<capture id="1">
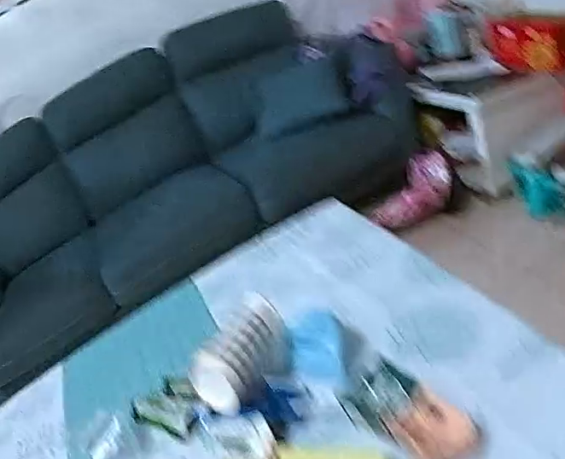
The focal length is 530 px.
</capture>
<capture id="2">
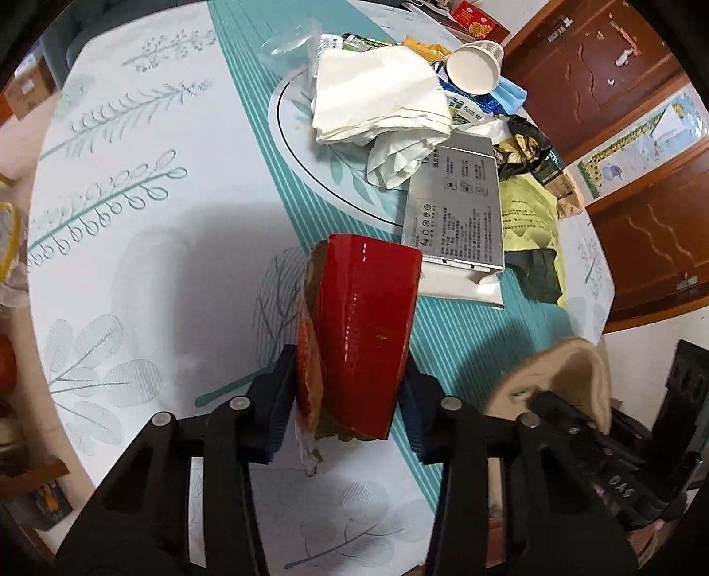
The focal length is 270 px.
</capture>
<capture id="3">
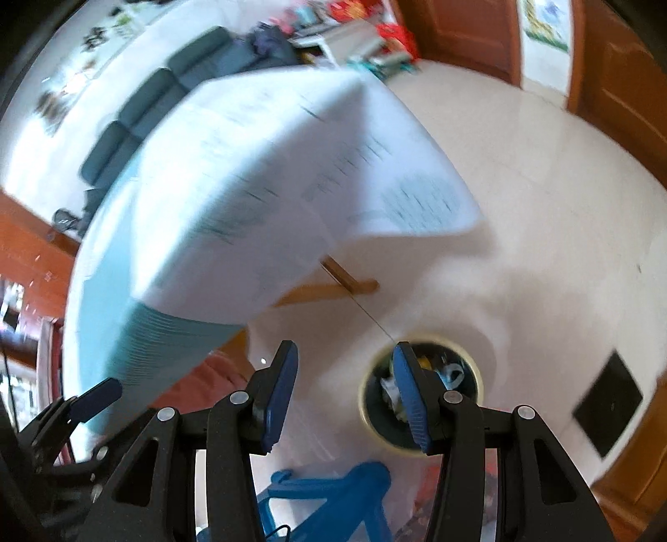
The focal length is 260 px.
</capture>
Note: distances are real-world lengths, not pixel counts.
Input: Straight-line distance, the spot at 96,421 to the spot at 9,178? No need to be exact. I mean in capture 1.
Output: roughly 189 centimeters
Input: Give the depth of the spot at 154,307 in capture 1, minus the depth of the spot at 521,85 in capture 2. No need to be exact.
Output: -62 centimeters
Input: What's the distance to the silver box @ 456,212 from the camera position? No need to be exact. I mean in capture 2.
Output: roughly 15 centimeters
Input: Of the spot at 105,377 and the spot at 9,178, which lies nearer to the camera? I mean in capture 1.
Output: the spot at 105,377
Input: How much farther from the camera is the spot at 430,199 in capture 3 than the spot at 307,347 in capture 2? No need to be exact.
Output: 16 centimeters
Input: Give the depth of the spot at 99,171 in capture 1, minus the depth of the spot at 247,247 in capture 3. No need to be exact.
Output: 201 centimeters
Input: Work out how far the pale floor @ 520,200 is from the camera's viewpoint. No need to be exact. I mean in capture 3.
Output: roughly 76 centimeters
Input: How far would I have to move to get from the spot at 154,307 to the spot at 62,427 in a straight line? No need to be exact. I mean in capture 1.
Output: roughly 22 centimeters
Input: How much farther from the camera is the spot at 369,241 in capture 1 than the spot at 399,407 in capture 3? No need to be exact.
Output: 12 centimeters
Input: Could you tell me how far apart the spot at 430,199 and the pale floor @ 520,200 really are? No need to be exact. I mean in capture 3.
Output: roughly 80 centimeters
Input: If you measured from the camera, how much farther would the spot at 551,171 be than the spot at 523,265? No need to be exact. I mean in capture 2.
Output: roughly 7 centimeters
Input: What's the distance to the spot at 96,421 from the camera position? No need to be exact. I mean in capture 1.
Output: roughly 57 centimeters
